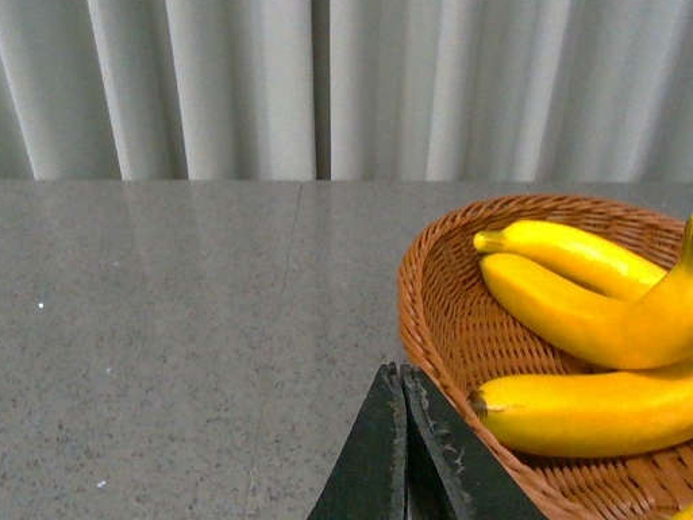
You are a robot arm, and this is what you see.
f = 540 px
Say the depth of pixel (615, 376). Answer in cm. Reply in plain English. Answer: The estimated depth of pixel (615, 376) from the camera is 30.4 centimeters.
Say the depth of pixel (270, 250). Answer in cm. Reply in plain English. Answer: The estimated depth of pixel (270, 250) from the camera is 49.9 centimeters.
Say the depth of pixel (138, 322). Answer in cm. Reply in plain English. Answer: The estimated depth of pixel (138, 322) from the camera is 40.3 centimeters.
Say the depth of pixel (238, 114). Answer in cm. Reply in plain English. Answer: The estimated depth of pixel (238, 114) from the camera is 65.4 centimeters.
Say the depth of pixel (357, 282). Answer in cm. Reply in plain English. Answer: The estimated depth of pixel (357, 282) from the camera is 45.5 centimeters.
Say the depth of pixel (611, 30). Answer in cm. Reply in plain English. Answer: The estimated depth of pixel (611, 30) from the camera is 61.3 centimeters.
